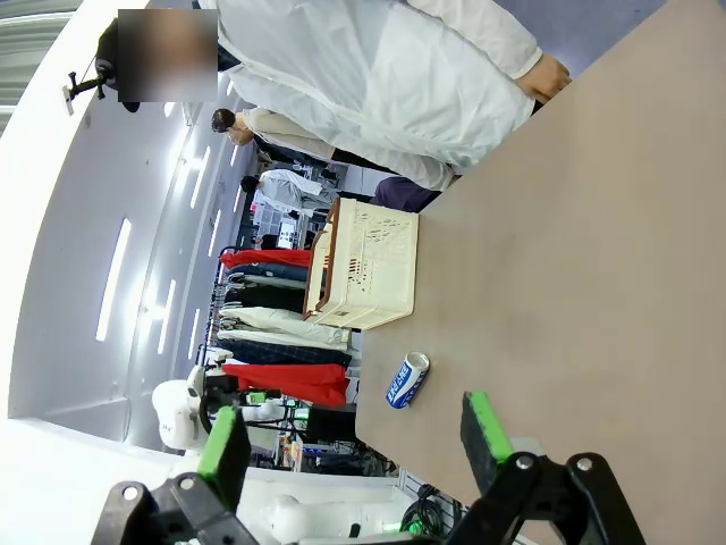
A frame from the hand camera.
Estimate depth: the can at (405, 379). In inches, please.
Roughly 31.9 in from the viewpoint.
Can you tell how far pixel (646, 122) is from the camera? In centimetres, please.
About 34.0 cm from the camera.
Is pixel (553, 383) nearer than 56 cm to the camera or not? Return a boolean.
true
